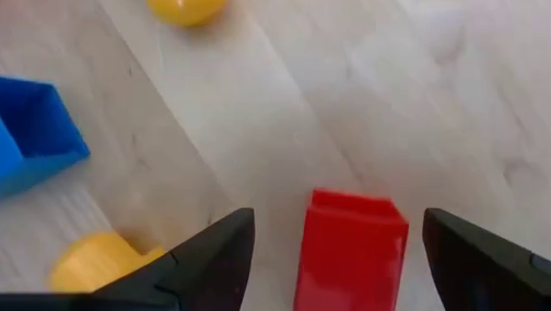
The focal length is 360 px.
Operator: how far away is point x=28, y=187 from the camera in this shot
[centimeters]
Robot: 14.8 cm
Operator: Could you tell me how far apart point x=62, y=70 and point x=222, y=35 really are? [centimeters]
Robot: 6.5 cm
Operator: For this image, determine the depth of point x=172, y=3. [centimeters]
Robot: 11.2 cm
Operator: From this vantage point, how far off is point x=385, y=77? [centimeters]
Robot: 12.7 cm
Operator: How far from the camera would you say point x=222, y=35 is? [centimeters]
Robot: 13.4 cm
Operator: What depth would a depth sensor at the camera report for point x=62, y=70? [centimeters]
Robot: 14.5 cm
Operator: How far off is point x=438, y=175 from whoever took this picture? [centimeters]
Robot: 12.6 cm
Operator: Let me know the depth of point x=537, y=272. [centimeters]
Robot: 6.1 cm
